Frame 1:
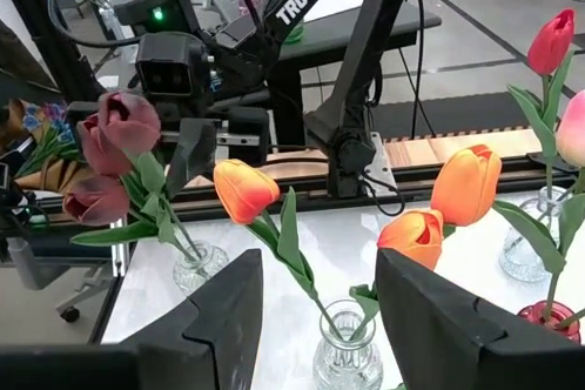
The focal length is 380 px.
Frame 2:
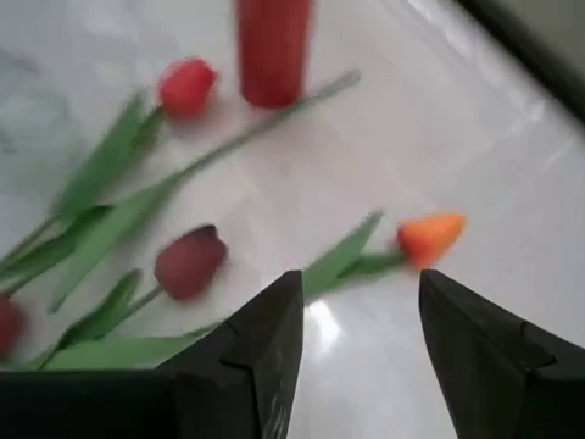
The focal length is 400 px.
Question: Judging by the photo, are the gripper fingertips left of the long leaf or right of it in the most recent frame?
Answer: right

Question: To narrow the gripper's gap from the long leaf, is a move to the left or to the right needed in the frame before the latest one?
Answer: right

